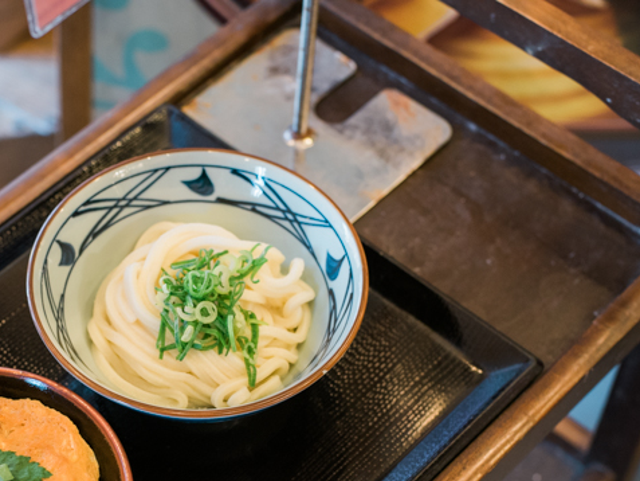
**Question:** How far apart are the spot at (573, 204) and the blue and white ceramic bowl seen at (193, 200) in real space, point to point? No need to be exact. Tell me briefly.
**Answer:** That's roughly 0.23 m.

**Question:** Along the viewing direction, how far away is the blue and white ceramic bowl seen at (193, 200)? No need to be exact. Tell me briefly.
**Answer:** 0.83 m from the camera.

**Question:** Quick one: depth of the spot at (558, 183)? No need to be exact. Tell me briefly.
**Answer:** It's roughly 0.89 m from the lens.

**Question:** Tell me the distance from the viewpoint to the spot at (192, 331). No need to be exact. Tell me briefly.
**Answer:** Looks like 0.77 m.

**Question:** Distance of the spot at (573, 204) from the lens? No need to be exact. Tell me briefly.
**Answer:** The spot at (573, 204) sits about 0.88 m away.

